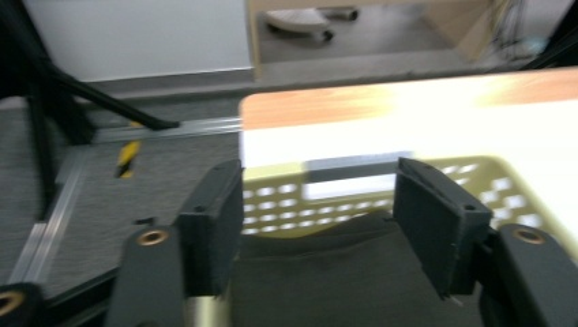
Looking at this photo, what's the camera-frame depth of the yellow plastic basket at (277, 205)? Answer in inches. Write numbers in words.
nine inches
